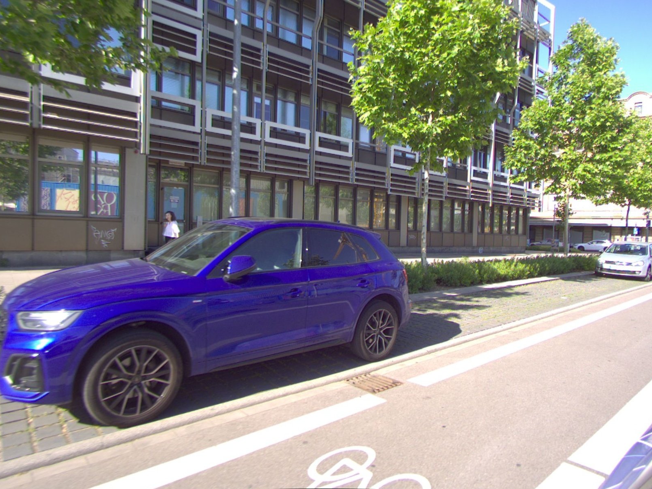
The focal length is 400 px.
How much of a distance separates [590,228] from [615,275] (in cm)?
4415

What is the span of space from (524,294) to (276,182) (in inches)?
465

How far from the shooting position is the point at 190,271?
374cm

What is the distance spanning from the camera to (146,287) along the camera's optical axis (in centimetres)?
331

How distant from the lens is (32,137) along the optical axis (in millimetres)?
10718

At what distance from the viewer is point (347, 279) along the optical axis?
15.0 ft

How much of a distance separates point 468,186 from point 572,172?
7897mm

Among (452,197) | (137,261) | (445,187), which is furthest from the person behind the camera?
(452,197)

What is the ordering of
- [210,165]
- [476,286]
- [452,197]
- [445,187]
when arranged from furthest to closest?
1. [452,197]
2. [445,187]
3. [210,165]
4. [476,286]

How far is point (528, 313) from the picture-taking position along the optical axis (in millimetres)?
8097

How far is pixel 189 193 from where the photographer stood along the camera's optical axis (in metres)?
16.0

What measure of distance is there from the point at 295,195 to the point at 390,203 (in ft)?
22.0

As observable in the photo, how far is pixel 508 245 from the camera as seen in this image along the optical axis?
30.9 meters

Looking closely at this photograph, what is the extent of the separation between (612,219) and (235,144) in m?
59.8

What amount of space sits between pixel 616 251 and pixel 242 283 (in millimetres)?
17665

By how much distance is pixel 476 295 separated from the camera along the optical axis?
998 centimetres

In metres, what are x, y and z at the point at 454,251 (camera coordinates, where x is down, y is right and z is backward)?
(0.44, 8.43, -26.61)

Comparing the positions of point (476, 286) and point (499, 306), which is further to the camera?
point (476, 286)

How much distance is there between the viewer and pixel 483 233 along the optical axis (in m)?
28.6

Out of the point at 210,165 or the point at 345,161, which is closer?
the point at 210,165

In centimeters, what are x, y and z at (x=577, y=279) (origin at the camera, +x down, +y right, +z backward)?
(118, 879, -1416)

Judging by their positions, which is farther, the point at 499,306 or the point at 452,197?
the point at 452,197

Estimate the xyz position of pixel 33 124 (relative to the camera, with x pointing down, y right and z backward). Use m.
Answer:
(-2.81, -7.15, -9.83)
